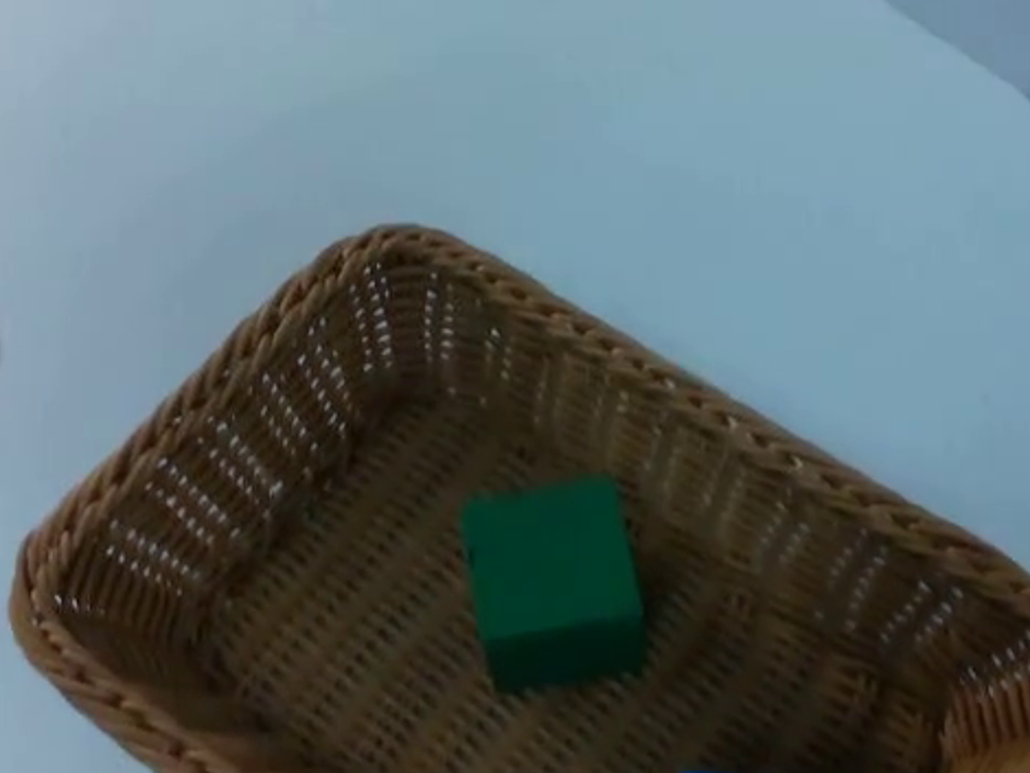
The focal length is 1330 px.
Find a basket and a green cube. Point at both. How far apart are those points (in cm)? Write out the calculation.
Basket: at (246, 596), depth: about 45.5 cm
Green cube: at (557, 601), depth: about 39.7 cm
Gap in the image plane: about 10.6 cm
Depth gap = 45.5 - 39.7 = 5.8 cm
Straight-line distance = sqrt(gap in the image plane^2 + depth gap^2) = sqrt(10.6^2 + 5.8^2) = 12.1 cm
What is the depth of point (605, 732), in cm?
43.3
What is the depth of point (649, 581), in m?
0.454
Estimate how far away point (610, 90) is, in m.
0.562
